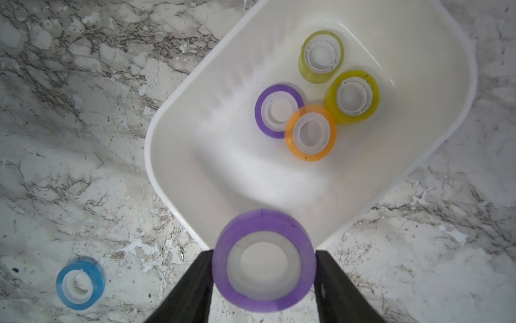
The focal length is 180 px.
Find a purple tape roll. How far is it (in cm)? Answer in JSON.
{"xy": [262, 221], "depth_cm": 8.7}
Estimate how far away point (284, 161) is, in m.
0.198
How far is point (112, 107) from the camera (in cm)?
20.9
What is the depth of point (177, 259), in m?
0.216
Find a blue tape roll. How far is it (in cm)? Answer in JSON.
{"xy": [74, 297], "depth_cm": 22.1}
